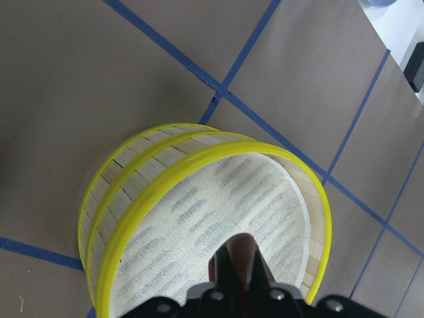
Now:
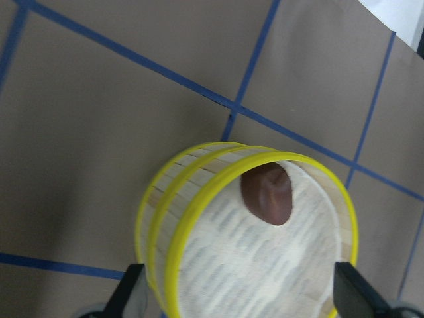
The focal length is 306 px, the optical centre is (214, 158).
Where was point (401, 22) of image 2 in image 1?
[395, 43]
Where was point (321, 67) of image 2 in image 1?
[315, 69]
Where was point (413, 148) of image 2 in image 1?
[383, 170]
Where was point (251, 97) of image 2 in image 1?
[240, 83]
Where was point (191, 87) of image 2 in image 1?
[177, 57]
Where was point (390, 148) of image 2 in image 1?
[363, 166]
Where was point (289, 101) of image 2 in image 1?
[278, 97]
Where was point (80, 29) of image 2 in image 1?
out of view
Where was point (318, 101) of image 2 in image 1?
[305, 103]
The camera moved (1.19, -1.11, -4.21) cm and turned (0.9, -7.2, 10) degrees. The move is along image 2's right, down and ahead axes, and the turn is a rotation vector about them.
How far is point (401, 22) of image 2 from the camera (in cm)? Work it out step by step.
In image 1: (395, 43)
Lens distortion: small
With the camera's turn undone = (395, 43) rotated by (-0.9, 7.2, -10) degrees = (425, 4)
Parallax in x = 425 - 401 = 24 px
Pixels from centre = 425 - 214 = 211 px
Depth = (focal length * move right - pixels from centre * move ahead) / parallax = (306 * 1.19 - 211 * (-4.21)) / 24 = (364.14 - (-888.31)) / 24 = 1252.45 / 24 = 52.2 cm
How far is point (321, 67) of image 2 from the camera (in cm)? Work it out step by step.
In image 1: (315, 69)
Lens distortion: small
With the camera's turn undone = (315, 69) rotated by (-0.9, 7.2, -10) degrees = (341, 50)
Parallax in x = 341 - 321 = 20 px
Pixels from centre = 341 - 214 = 127 px
Depth = (focal length * move right - pixels from centre * move ahead) / parallax = (306 * 1.19 - 127 * (-4.21)) / 20 = (364.14 - (-534.67)) / 20 = 898.81 / 20 = 44.9 cm
